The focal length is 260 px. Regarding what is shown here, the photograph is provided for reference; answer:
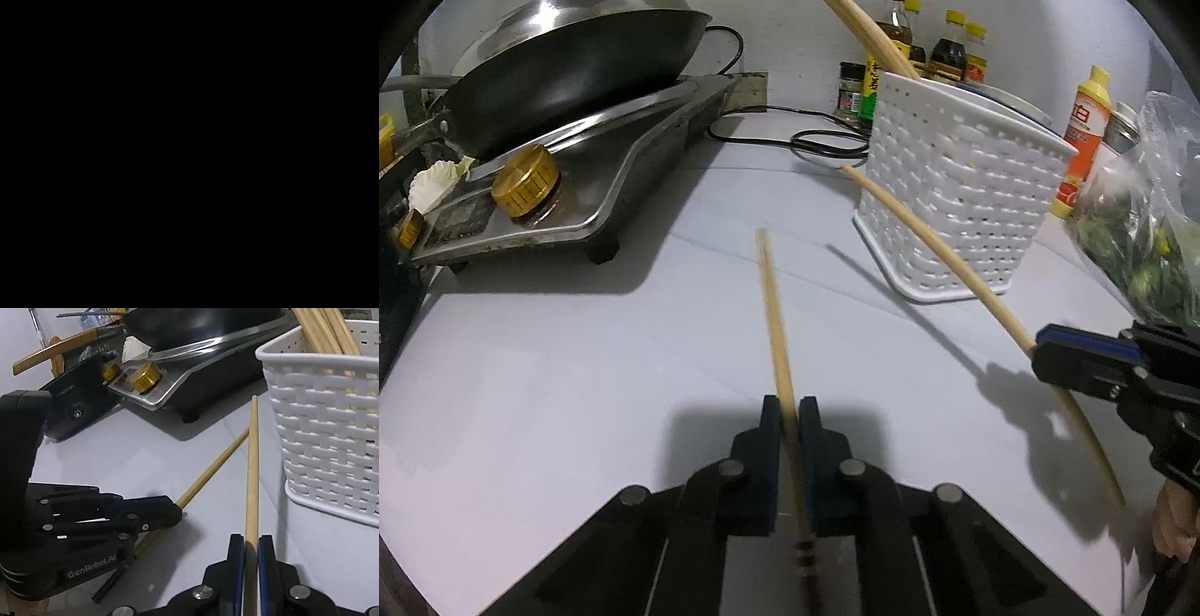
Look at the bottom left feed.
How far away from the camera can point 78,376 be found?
49.1cm

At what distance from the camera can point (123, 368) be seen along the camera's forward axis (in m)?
0.50

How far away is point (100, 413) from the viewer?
562mm

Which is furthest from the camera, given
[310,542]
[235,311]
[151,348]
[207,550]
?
[151,348]

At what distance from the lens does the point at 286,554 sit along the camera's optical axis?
0.508ft

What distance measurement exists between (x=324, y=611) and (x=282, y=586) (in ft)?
0.06

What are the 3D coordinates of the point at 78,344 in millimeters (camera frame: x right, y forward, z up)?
(-210, 399, 207)

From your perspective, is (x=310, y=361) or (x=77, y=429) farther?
(x=77, y=429)

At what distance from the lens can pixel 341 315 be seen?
14.6 cm

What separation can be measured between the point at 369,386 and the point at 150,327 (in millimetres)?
346

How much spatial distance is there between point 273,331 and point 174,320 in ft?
0.47

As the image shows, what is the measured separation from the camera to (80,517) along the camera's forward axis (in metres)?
0.19

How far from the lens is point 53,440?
602 millimetres

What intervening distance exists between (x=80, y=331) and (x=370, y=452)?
1.17 metres

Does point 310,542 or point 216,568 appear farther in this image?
point 310,542

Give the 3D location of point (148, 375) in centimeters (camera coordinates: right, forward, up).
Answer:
(-5.3, 29.9, 10.3)

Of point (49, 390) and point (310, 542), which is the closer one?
point (310, 542)

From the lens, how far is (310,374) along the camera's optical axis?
0.11 m

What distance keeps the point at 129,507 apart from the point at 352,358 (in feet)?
0.58

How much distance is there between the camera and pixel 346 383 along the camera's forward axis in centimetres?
9.8

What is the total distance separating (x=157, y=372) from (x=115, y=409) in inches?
11.15

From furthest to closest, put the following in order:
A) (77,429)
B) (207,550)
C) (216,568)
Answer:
(77,429) > (207,550) > (216,568)

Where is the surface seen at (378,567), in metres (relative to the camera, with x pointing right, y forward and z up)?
(0.113, 0.117, -0.066)
